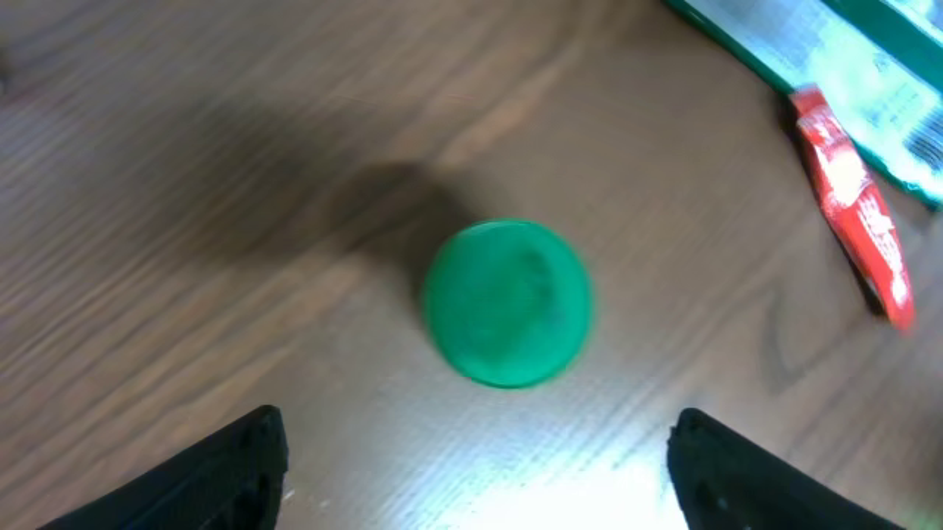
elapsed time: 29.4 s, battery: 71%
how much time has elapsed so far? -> 29.4 s have elapsed.
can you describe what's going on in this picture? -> a gripper with two dark fingers is over a brown wood-grain surface, with a round green object sitting between and beyond the fingertips. off to the right there's a slim red packet next to part of a green and silvery package. light is reflecting brightly off the surface near the bottom.
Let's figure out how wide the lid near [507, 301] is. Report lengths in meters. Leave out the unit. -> 0.064
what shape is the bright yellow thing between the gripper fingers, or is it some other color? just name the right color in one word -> green
